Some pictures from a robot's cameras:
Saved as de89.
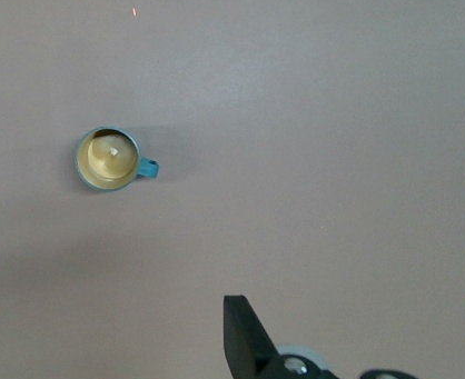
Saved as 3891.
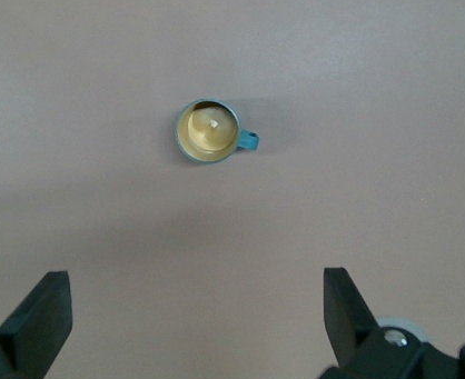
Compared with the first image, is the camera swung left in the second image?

Yes

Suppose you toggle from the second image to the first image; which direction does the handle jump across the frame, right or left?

Left

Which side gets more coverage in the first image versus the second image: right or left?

Right

